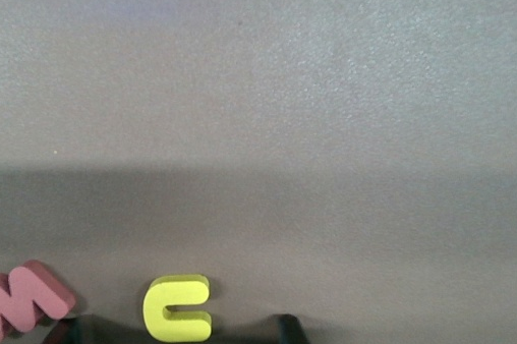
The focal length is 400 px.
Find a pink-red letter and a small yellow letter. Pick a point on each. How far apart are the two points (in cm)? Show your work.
Pink-red letter: pixel (12, 300), depth ≈ 14.7 cm
Small yellow letter: pixel (168, 326), depth ≈ 14.2 cm
Gap across the image ≈ 5.9 cm
Depth gap = 14.7 − 14.2 = 0.5 cm
Distance = √(gap across the image² + depth gap²) = √(5.9² + 0.5²) = 5.9 cm
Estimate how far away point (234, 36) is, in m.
0.136
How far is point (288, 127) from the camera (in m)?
0.139
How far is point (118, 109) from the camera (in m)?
0.141
